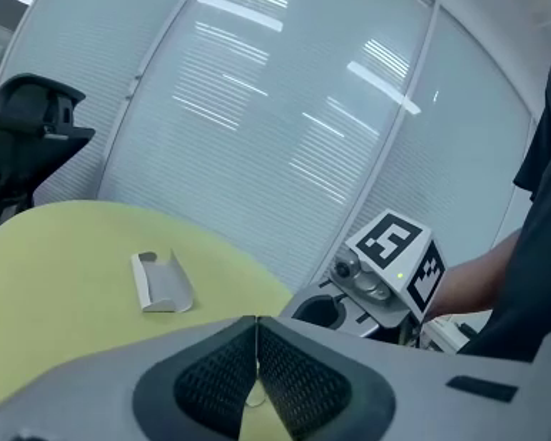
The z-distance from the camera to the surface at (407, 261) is 6.5 inches.
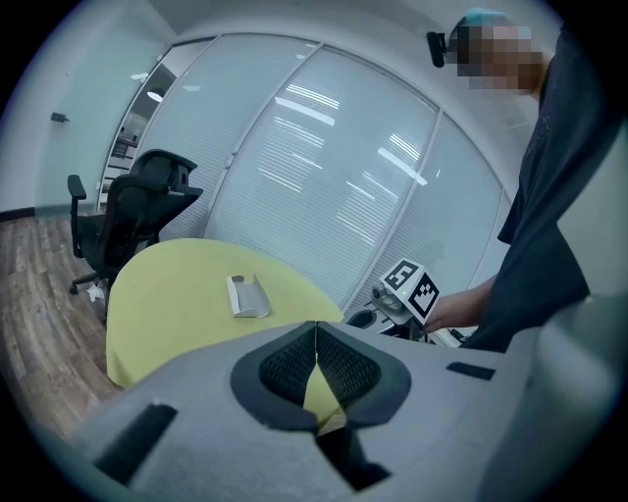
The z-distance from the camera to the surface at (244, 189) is 32.5 inches.
